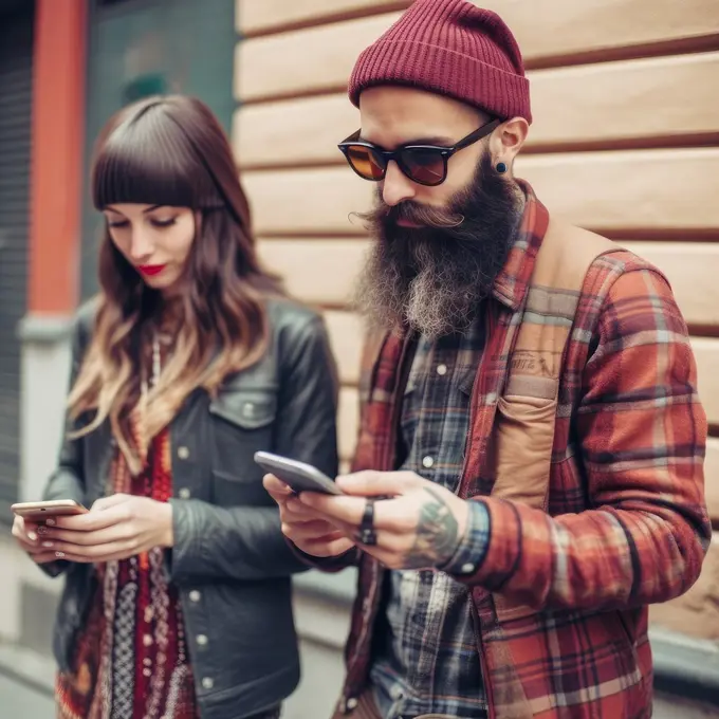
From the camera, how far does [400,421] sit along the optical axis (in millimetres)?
2016

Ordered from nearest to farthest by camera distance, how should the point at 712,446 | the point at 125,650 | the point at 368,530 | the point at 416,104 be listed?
the point at 368,530
the point at 416,104
the point at 125,650
the point at 712,446

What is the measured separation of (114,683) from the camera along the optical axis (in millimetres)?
2260

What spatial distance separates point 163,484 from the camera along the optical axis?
7.79ft

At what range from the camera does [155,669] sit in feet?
7.42

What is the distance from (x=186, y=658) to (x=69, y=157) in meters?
3.67

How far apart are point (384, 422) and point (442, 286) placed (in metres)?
0.39

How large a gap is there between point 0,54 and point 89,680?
4.95 m

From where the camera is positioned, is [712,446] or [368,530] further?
[712,446]

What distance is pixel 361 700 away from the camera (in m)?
2.06

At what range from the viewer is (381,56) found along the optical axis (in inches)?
68.2

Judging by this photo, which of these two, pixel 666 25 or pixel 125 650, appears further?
pixel 666 25

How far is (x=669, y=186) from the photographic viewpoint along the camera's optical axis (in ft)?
9.06

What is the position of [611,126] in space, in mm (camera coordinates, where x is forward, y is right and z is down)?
(2889, 858, -794)

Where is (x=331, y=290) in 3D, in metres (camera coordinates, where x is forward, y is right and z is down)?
(3.74, -0.12, -0.31)

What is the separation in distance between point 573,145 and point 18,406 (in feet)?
14.4

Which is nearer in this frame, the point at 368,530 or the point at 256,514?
the point at 368,530

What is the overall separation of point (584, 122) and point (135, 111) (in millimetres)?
1527

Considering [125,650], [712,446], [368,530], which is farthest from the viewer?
[712,446]

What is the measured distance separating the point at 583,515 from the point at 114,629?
1.38 meters

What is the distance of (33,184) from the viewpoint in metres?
5.43

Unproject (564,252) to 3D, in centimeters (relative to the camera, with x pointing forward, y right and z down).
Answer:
(173, 42, -22)

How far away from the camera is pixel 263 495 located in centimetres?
239
